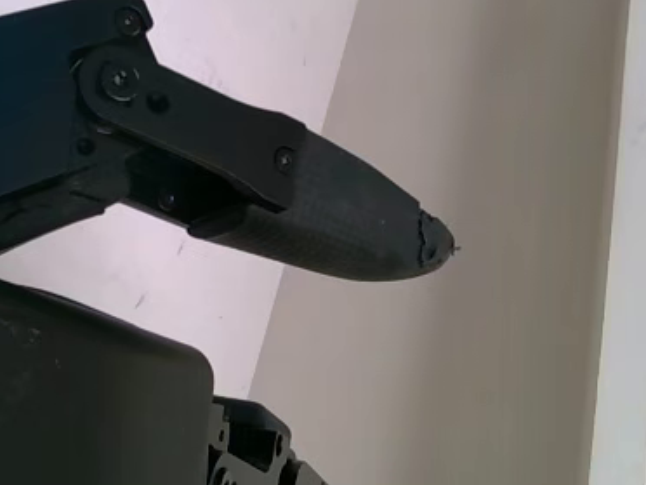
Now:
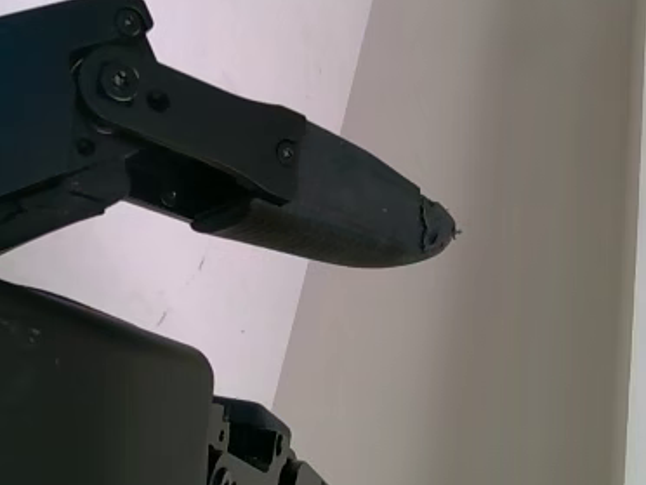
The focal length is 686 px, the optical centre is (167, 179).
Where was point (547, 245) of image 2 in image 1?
[524, 241]
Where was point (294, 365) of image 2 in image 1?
[272, 353]
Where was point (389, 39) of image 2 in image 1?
[376, 33]
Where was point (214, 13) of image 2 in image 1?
[200, 1]
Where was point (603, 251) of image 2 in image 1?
[578, 247]
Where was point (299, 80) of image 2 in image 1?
[284, 71]
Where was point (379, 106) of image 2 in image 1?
[364, 100]
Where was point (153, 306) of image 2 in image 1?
[133, 291]
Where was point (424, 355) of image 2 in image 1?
[400, 346]
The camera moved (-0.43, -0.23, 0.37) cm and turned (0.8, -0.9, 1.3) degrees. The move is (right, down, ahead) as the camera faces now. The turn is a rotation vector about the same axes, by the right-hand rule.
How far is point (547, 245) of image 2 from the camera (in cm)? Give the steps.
Match in image 1: (524, 241)
Lens distortion: small
Corrected for the turn = (524, 241) rotated by (-0.8, 0.9, -1.3) degrees = (540, 243)
Disparity in x = 540 - 547 = -7 px, too small to triangulate
Estimated depth ≈ 57.0 cm
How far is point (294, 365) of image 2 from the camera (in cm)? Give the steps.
Match in image 1: (272, 353)
Lens distortion: small
Corrected for the turn = (272, 353) rotated by (-0.8, 0.9, -1.3) degrees = (288, 361)
Disparity in x = 288 - 294 = -6 px, too small to triangulate
Estimated depth ≈ 59.1 cm
